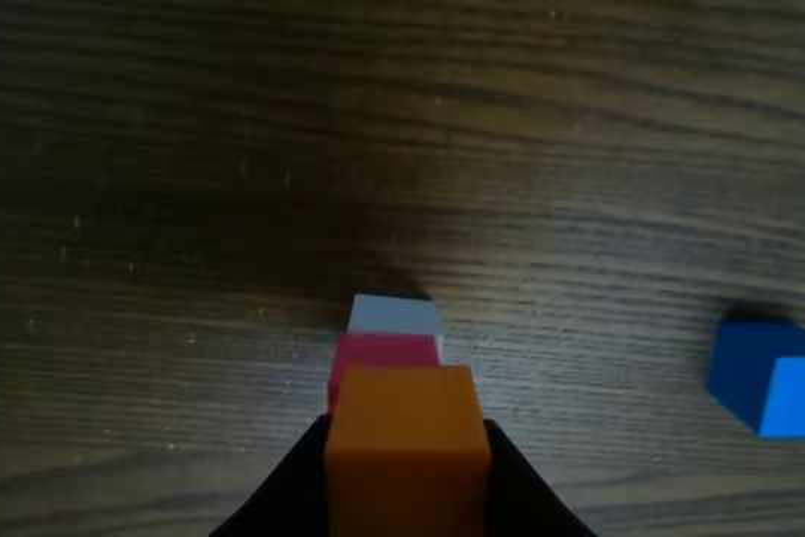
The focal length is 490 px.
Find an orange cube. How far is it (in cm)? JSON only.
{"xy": [406, 446], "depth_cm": 7.9}
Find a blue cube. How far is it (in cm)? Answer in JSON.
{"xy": [784, 375], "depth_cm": 13.6}
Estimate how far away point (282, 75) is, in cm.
13.7
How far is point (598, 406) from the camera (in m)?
0.168
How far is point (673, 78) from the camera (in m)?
0.140
